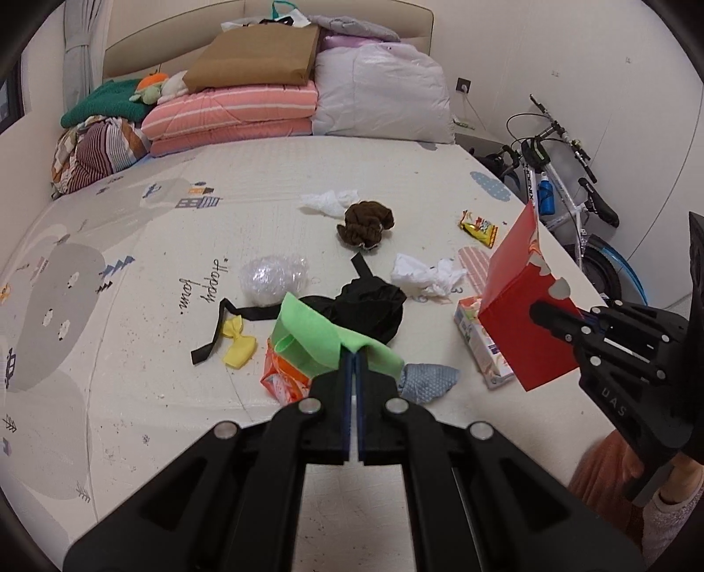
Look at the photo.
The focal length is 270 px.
Question: Does the blue-grey cloth at pixel x=429, y=381 lie beyond 5.3 inches of the camera? Answer yes or no.
Answer: Yes.

Question: If you measured straight from the black garment at pixel x=374, y=308 to the blue-grey cloth at pixel x=429, y=381 with a ruler, what would you get?
Answer: Approx. 3.8 inches.

Question: Quick one: the green cloth at pixel x=335, y=335 nearer the lens than the yellow snack wrapper at pixel x=478, y=228? Answer yes or no.
Answer: Yes.

